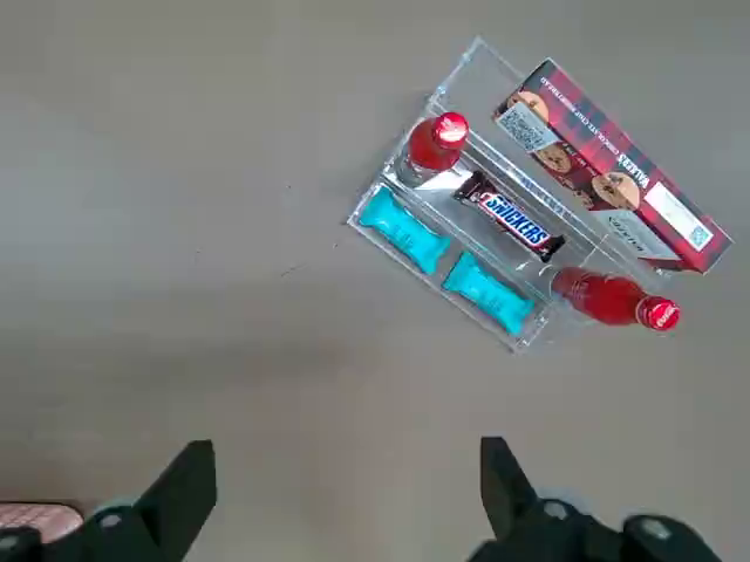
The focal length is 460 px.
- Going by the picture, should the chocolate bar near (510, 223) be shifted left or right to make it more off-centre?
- Right
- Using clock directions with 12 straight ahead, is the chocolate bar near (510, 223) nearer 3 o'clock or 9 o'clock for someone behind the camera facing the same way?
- 3 o'clock
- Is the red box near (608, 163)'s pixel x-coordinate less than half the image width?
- No
